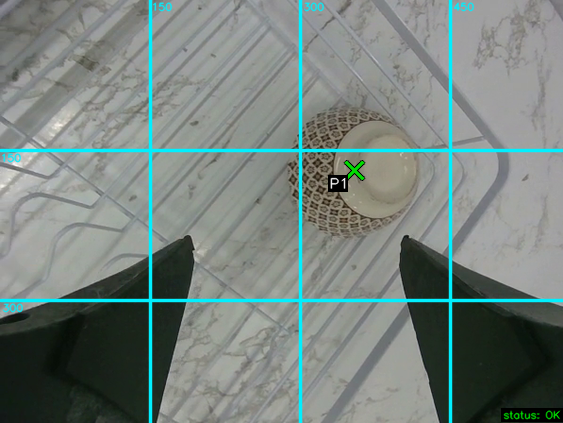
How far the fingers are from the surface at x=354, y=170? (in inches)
5.0 inches.
